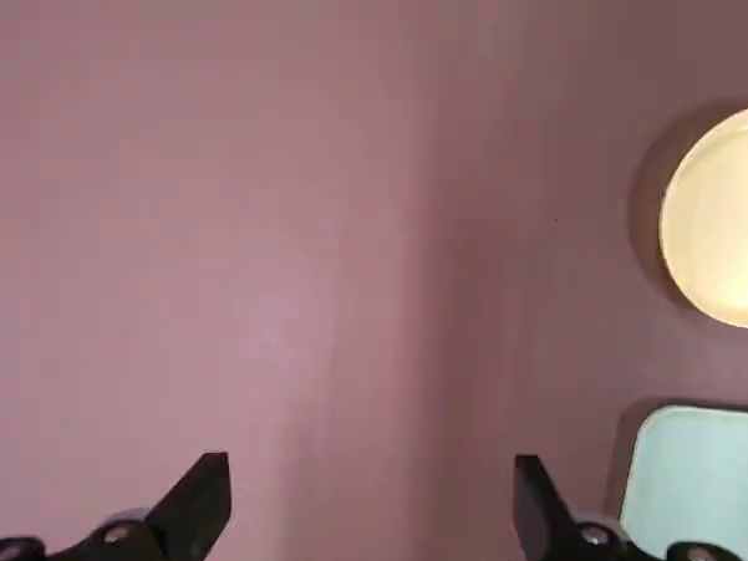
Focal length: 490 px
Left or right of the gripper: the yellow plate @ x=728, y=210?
right

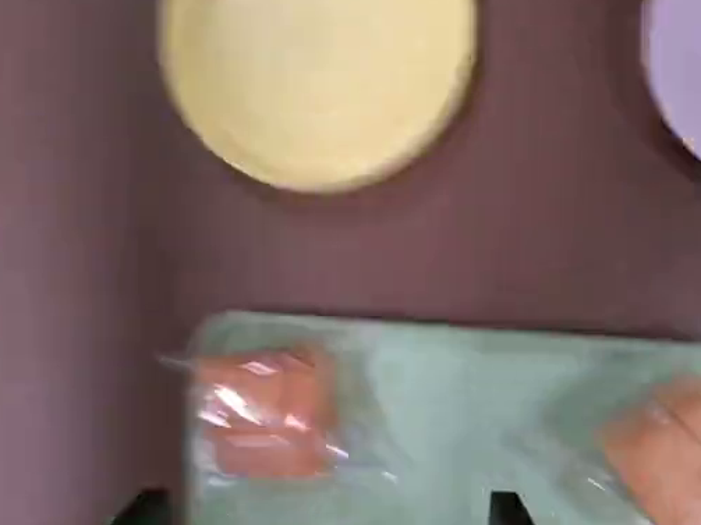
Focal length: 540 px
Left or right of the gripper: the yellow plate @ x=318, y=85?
left

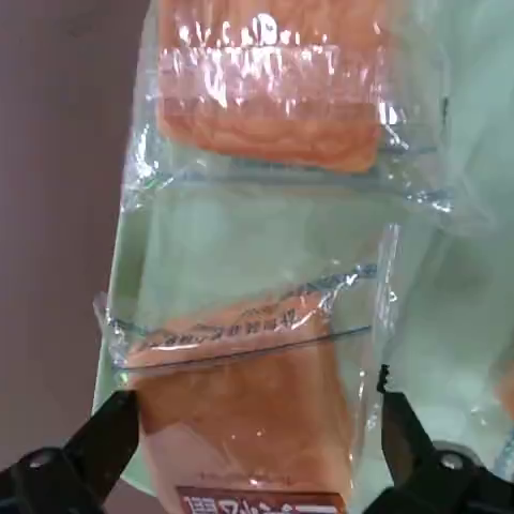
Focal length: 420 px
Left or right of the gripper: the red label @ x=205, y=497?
left

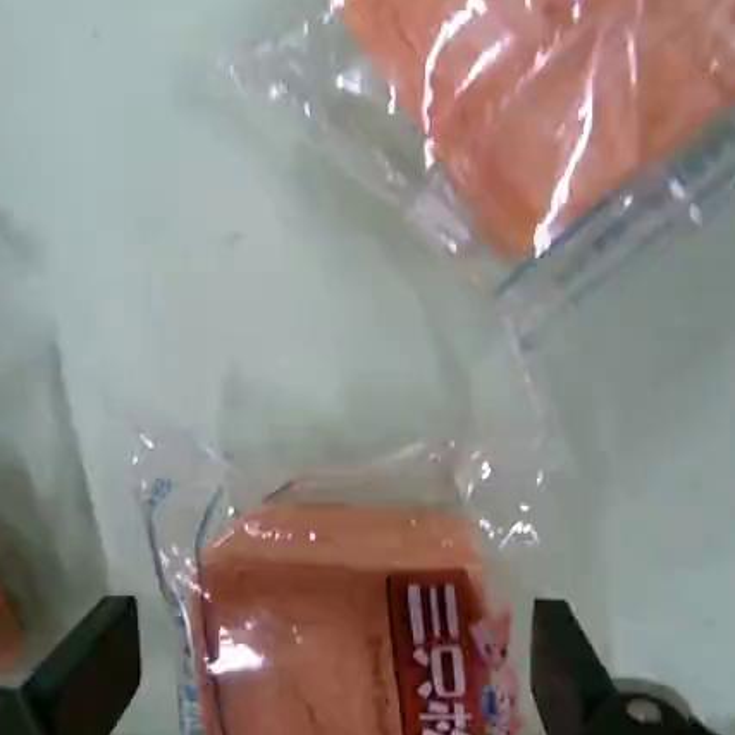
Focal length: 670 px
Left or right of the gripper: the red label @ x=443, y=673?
right

